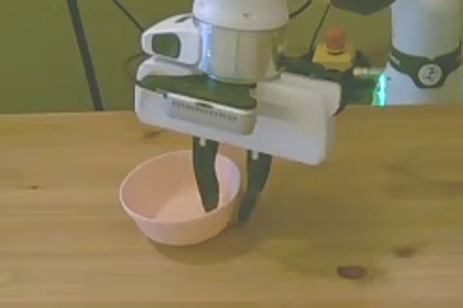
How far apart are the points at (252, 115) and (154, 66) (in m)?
0.103
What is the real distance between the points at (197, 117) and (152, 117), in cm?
5.0
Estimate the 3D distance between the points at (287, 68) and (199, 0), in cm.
9.9
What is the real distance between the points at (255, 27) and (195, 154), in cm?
16.6
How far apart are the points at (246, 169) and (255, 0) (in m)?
0.178
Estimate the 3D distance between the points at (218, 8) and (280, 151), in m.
0.148
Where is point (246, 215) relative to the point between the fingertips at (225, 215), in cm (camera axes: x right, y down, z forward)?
2.4, -0.2, -2.2
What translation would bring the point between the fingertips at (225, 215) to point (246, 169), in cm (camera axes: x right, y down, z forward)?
2.6, -4.8, -4.5
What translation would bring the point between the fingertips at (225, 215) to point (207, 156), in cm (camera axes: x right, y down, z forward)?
-1.4, -6.1, -3.7
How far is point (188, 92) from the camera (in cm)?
71.2
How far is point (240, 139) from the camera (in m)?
0.713
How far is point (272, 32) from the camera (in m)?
0.654
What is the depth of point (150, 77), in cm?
71.2
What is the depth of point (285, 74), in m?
0.685
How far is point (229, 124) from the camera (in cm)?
70.9
